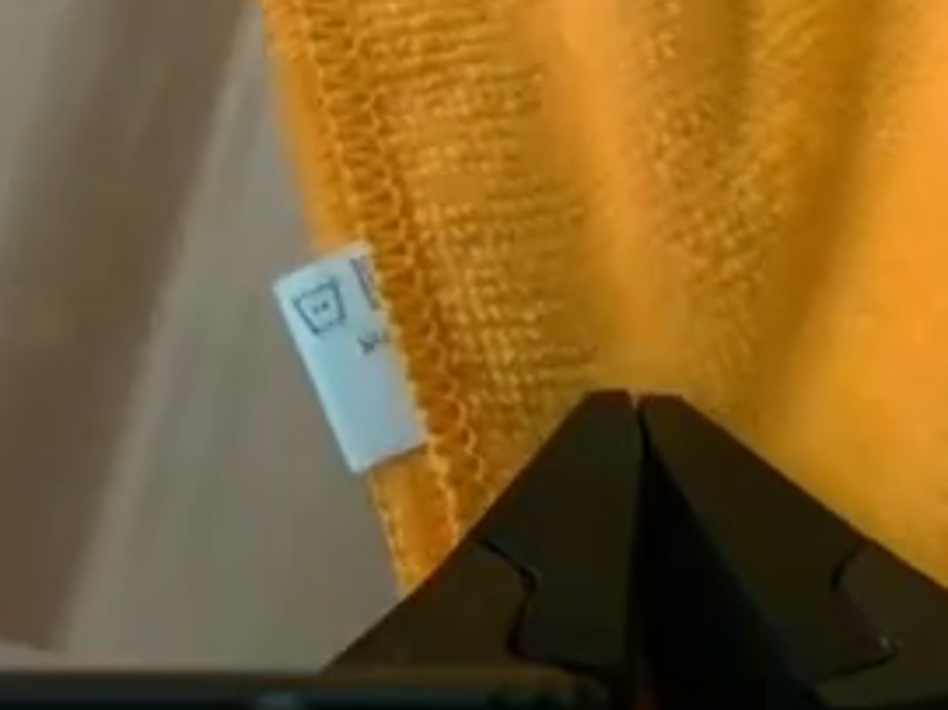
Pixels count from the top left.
- the small white label len: 2.1 cm
